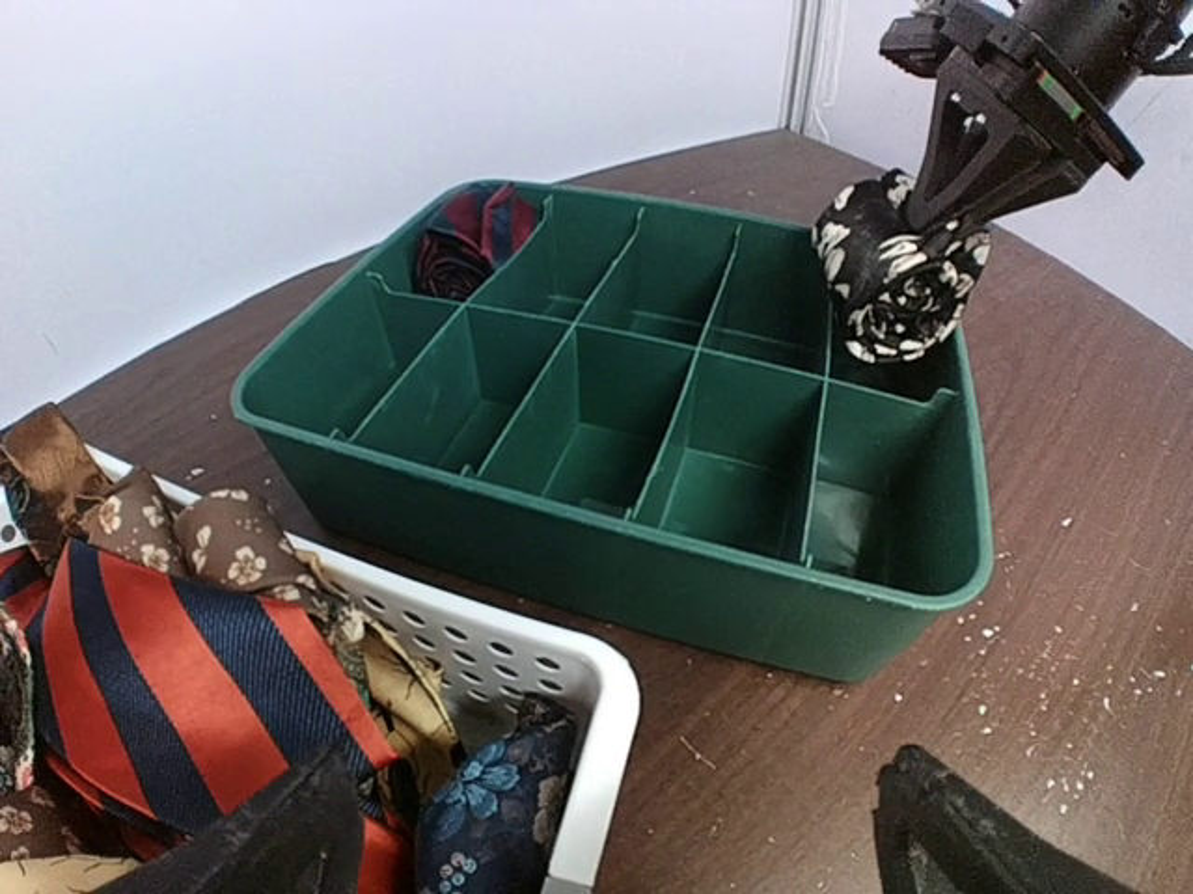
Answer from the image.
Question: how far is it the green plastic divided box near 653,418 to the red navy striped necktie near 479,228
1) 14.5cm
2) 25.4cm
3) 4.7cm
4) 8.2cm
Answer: 1

